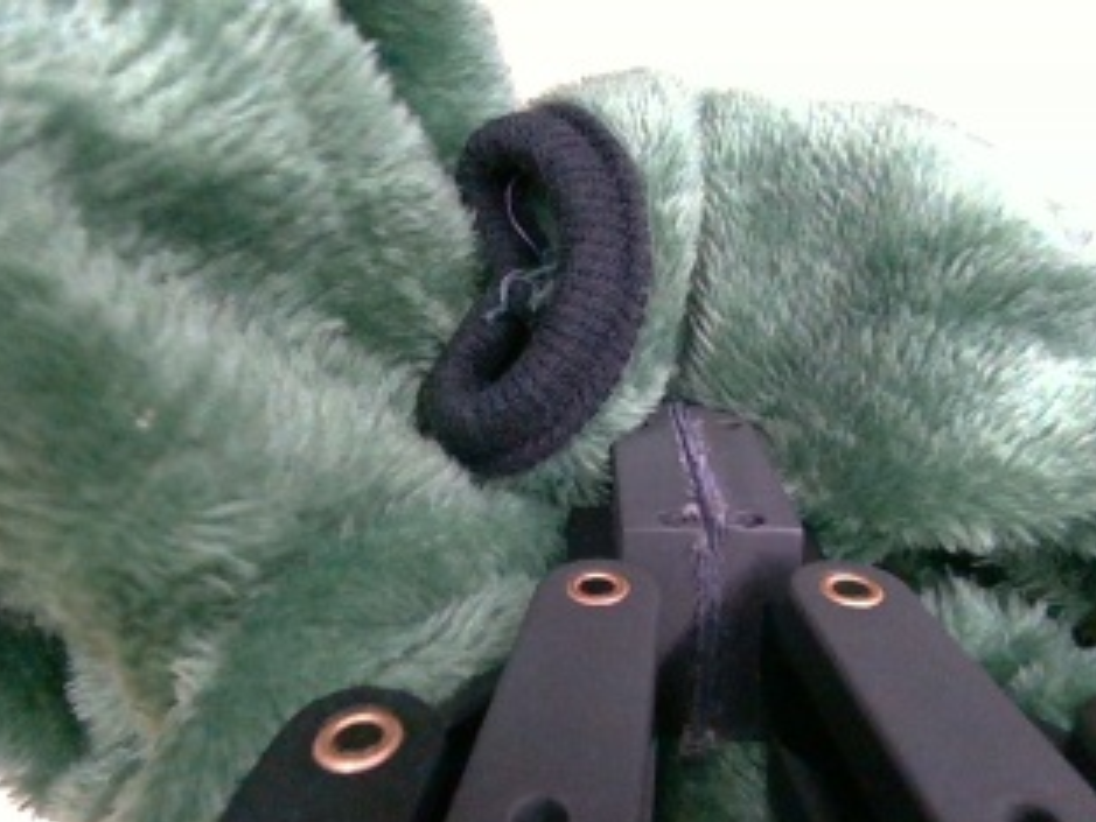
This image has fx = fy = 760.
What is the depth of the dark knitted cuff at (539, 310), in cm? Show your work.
Actual size ≈ 4.6 cm
Edges: (512, 472), (574, 110)
Apparent size = √((574 − 512)² + (472 − 110)²) = 367 px
Depth = focal length × actual size ÷ apparent size = 760 × 4.6 ÷ 367 = 9.5 cm
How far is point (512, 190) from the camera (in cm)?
9.9
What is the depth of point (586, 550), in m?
0.089
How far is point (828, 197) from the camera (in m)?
0.095
